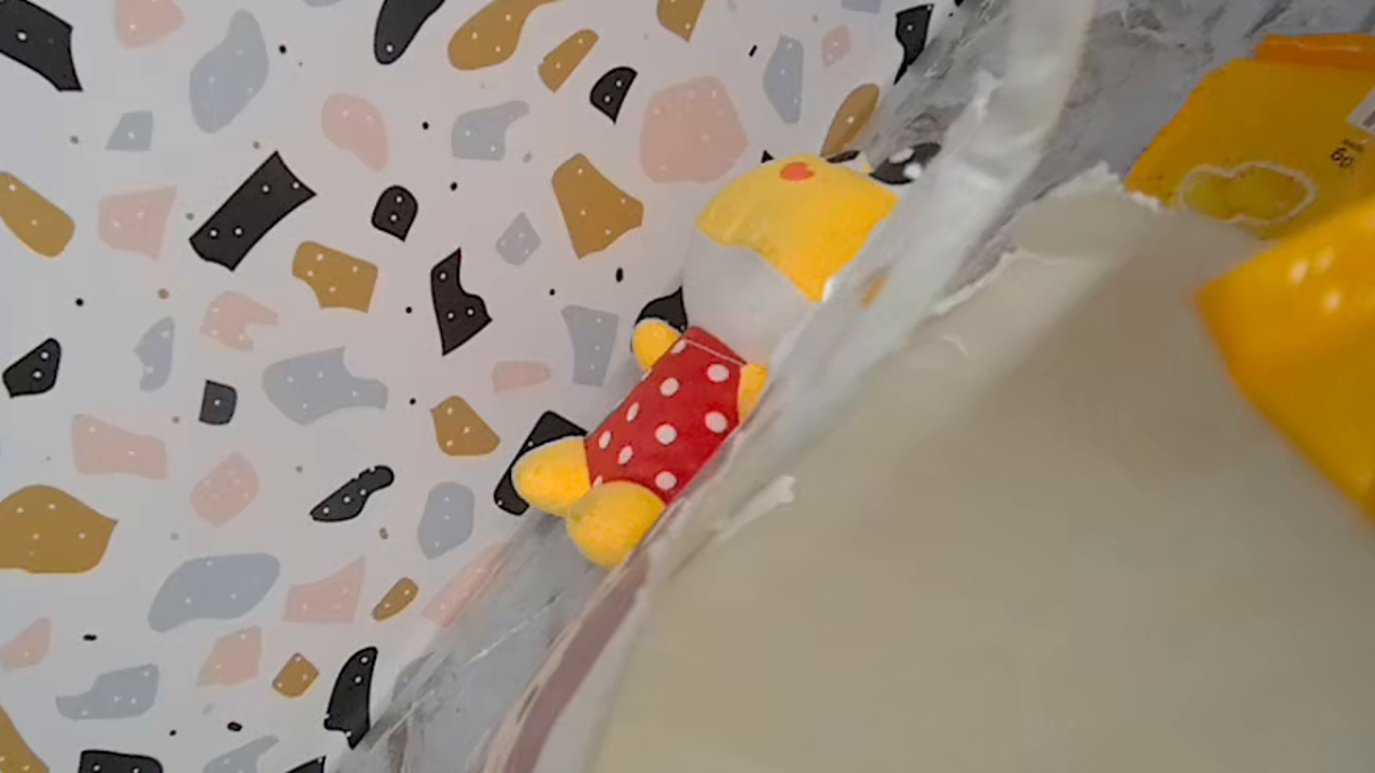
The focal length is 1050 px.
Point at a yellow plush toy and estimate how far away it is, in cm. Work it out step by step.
Location: (790, 221)
Edges: (567, 528), (835, 164)
Size in pixels = sqrt((835 - 567)**2 + (528 - 164)**2) = 452 px
Physical size ~ 17.1 cm
Depth = focal length * physical size / size in pixels = 1050 * 17.1 / 452 = 39.7 cm
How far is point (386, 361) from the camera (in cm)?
50.2
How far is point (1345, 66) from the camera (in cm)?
32.8
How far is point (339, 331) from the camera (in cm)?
48.6
